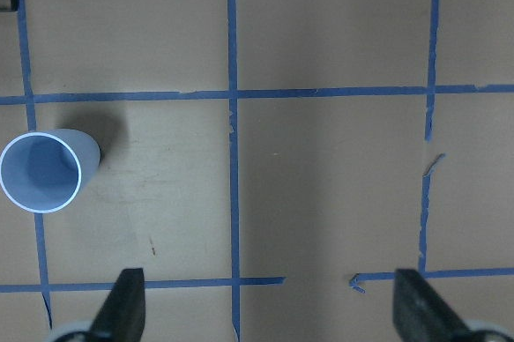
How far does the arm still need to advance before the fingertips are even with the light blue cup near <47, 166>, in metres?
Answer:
Approx. 0.312 m.
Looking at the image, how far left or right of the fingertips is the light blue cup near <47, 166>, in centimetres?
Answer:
That's 23.1 cm to the left.
